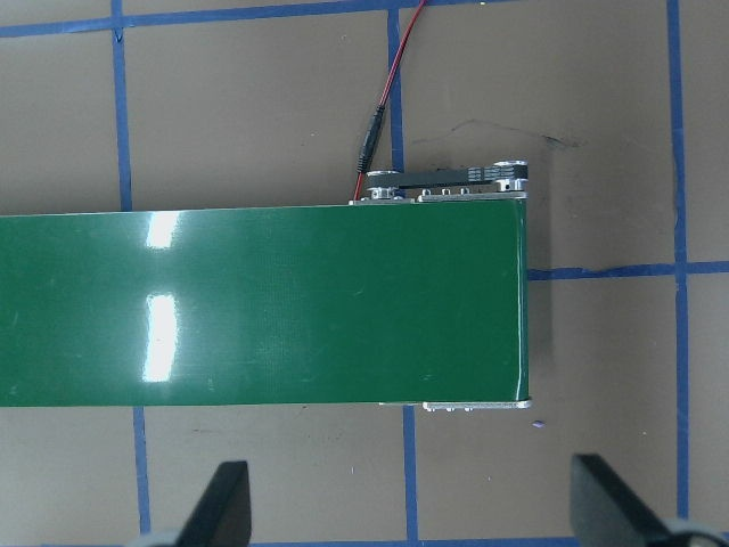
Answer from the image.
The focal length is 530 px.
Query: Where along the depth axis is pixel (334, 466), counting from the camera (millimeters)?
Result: It's roughly 474 millimeters from the lens.
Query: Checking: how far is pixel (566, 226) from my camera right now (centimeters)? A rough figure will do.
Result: Maybe 46 centimeters.
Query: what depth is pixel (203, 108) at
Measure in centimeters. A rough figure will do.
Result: Around 46 centimeters.
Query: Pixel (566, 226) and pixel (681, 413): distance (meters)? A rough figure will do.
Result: It's about 0.19 meters.
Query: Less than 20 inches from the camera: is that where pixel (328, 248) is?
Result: yes
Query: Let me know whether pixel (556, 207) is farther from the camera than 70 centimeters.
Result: no
